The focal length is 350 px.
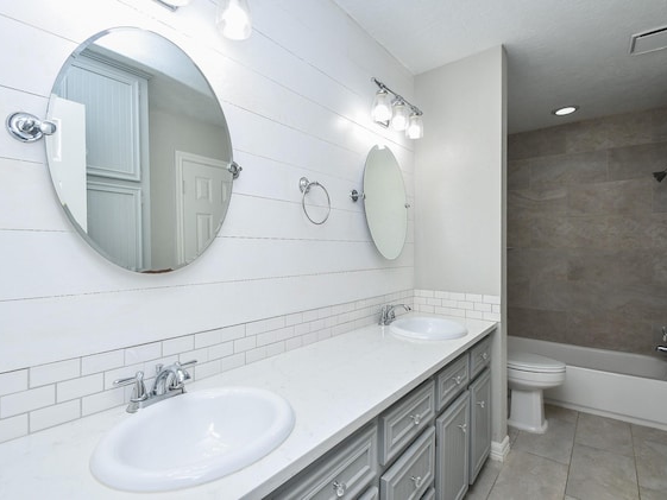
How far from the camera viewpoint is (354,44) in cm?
190

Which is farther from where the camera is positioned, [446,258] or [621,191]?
[621,191]

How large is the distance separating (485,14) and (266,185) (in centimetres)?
151

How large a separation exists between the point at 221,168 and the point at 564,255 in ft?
11.3

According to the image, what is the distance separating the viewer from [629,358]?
3098mm

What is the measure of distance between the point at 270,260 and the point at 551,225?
317 cm

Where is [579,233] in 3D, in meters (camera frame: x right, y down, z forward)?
(2.32, -0.16, 3.34)

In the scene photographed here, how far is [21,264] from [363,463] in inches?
39.7

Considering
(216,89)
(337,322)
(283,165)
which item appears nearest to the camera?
(216,89)

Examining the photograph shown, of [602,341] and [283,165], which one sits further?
[602,341]

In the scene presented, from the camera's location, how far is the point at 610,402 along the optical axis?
8.81 ft

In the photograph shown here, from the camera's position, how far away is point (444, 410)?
150 cm

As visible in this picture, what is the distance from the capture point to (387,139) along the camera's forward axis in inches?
86.6

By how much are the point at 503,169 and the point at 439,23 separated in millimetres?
916

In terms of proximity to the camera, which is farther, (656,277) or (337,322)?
(656,277)

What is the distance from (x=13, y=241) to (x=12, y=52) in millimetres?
434

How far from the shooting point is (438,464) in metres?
1.44

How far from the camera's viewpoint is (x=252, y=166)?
4.40ft

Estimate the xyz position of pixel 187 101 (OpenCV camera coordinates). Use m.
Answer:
(-0.48, -0.48, 1.13)

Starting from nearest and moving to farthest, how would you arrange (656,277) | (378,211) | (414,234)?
1. (378,211)
2. (414,234)
3. (656,277)

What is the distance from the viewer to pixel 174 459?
2.90 feet

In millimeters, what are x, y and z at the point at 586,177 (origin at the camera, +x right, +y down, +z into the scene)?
(2363, -678, 3305)

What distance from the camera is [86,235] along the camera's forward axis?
889mm
